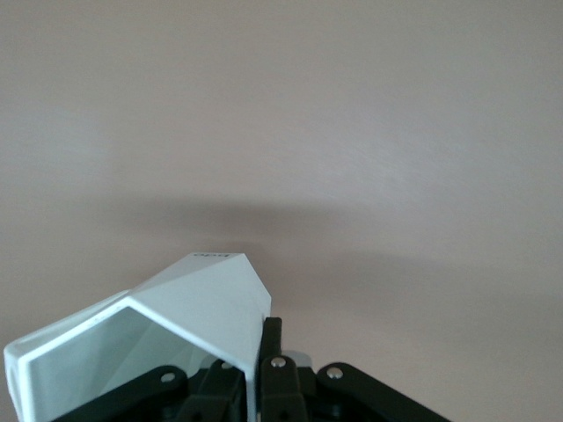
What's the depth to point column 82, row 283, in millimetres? Depth: 352 millimetres.
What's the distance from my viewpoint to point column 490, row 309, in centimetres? Maybe 30.9 centimetres.
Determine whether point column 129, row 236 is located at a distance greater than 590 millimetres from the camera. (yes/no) No
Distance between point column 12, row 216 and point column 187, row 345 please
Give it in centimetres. That's roughly 29.5 centimetres.
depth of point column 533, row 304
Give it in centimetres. Looks like 30.5 centimetres.
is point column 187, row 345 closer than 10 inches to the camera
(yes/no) Yes
